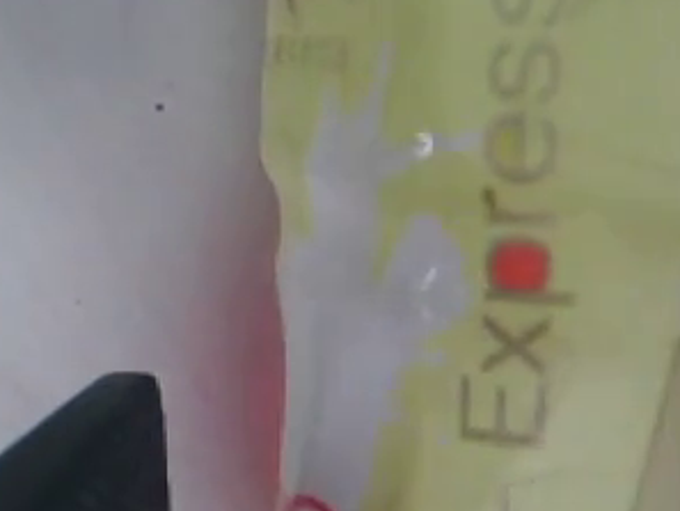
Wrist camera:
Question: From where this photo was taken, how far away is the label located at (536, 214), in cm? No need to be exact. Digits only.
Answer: 10

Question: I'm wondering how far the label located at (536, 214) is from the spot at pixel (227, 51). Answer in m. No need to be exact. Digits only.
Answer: 0.07

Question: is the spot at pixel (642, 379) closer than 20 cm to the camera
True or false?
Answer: True

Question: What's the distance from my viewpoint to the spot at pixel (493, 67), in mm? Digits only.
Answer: 98

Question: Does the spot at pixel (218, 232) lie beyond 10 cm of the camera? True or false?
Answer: True

